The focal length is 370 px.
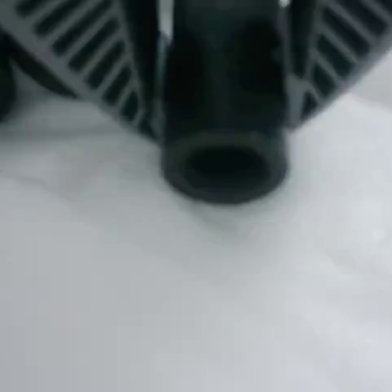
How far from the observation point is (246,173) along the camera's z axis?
0.10m

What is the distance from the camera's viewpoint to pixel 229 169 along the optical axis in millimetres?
100

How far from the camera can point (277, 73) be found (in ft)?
0.29

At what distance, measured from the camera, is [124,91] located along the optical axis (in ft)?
0.28

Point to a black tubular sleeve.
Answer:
(225, 122)

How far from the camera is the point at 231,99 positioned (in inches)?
3.26

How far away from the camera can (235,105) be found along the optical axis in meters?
0.08
